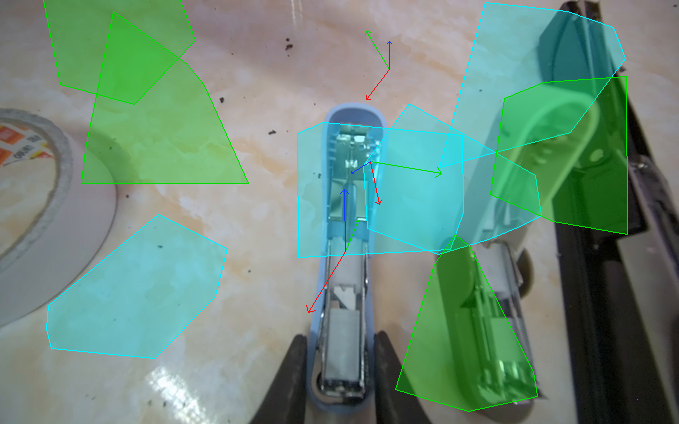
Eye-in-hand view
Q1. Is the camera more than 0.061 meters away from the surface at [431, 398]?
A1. yes

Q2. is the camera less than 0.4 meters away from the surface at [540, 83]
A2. yes

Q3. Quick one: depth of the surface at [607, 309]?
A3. 0.103 meters

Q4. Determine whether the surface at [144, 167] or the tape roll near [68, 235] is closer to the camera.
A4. the tape roll near [68, 235]

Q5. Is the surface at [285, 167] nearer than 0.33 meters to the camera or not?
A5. yes

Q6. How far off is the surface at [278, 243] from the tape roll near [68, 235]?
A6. 0.084 meters

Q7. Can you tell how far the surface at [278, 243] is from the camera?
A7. 0.118 meters

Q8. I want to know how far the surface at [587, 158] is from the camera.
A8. 0.128 meters

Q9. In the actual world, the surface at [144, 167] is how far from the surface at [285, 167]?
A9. 0.077 meters

